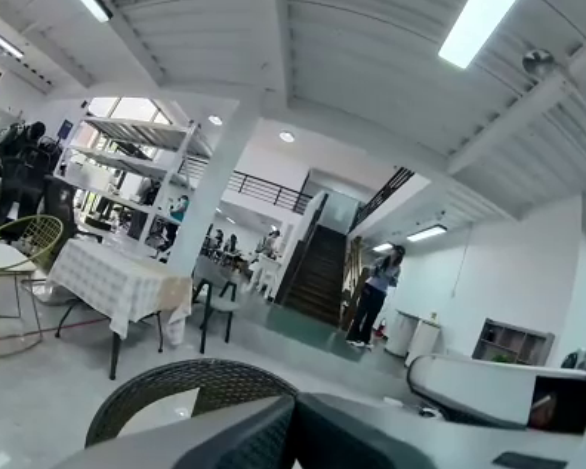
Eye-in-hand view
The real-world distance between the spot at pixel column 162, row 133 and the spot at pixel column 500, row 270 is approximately 435 cm.
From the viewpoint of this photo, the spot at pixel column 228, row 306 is 193 cm away.
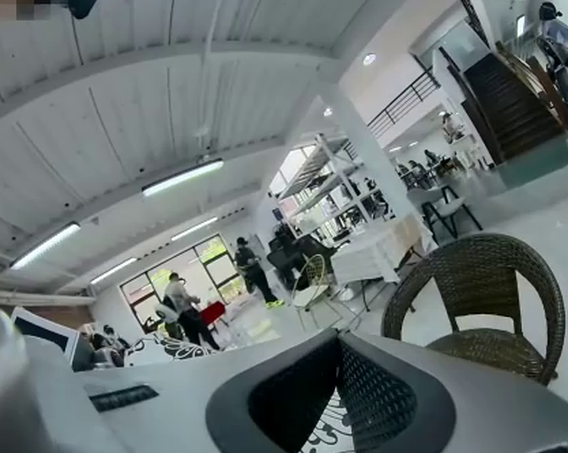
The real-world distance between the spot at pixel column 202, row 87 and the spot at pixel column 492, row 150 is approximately 432 cm.
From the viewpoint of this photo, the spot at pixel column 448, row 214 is 149 cm away.
